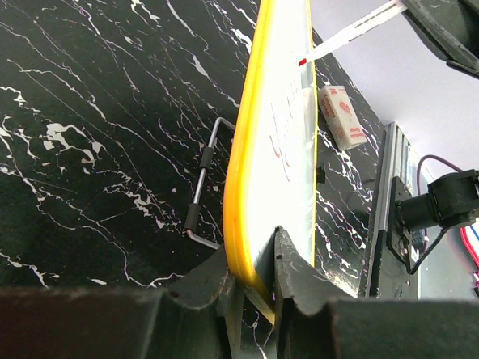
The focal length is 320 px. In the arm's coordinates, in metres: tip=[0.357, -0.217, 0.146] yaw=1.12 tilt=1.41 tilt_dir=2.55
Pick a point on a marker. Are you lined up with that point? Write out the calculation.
Marker: at (345, 34)
Where the gripper would land if it went straight down: (141, 284)
Offset right in the image ≈ 0.046 m
Offset up in the image ≈ 0.155 m
Image right, in the arm's axes = (cos(yaw), sin(yaw)) = (cos(1.12), sin(1.12)) = (0.436, 0.900)
Image up, in the arm's axes = (-sin(yaw), cos(yaw)) = (-0.900, 0.436)
Move = offset right × image right + offset up × image up = 0.046 × (0.436, 0.900) + 0.155 × (-0.900, 0.436) = (-0.119, 0.109) m
New position = tip + move = (0.357, -0.217) + (-0.119, 0.109) = (0.238, -0.108) m
Distance to move = √((-0.119)² + 0.109²) = 0.161 m
Lined up (within 0.02 m)? 0.161 ≥ 0.02, so no
